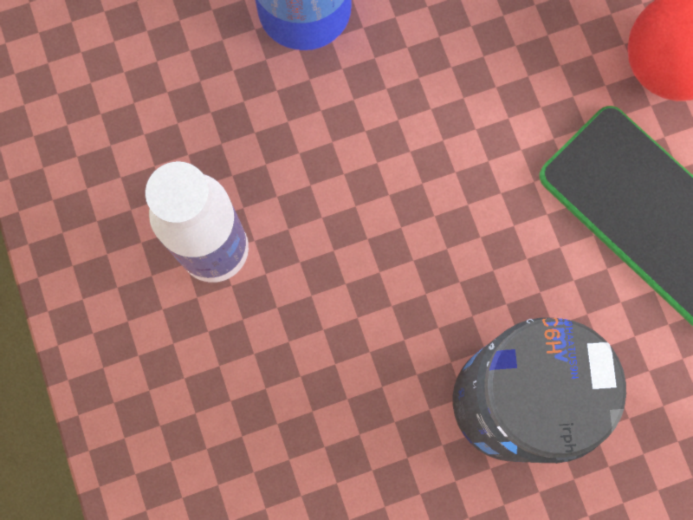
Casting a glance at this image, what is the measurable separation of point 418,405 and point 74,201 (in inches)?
9.59

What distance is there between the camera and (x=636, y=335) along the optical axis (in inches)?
22.88

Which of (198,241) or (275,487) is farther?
(275,487)

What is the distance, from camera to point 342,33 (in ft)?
2.03

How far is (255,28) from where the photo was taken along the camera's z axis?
24.40 inches

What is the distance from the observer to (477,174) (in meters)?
0.60

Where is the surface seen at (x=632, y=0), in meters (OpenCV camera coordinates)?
(0.183, -0.166, 0.623)

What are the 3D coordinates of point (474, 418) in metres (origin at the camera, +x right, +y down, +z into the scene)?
(0.064, 0.079, 0.488)

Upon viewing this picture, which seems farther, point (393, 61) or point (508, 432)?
point (393, 61)

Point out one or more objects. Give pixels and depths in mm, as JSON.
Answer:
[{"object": "jar", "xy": [540, 393], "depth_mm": 441}]

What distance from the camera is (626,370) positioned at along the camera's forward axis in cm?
57.7

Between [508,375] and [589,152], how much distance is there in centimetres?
20.7

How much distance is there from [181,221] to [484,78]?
243 mm

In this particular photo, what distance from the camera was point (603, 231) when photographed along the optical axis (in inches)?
23.03

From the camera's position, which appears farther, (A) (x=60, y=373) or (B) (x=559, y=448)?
(A) (x=60, y=373)

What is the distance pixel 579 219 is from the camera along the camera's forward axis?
592 mm

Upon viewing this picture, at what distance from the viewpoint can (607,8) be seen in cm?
62.2

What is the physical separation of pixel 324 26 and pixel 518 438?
0.931 ft
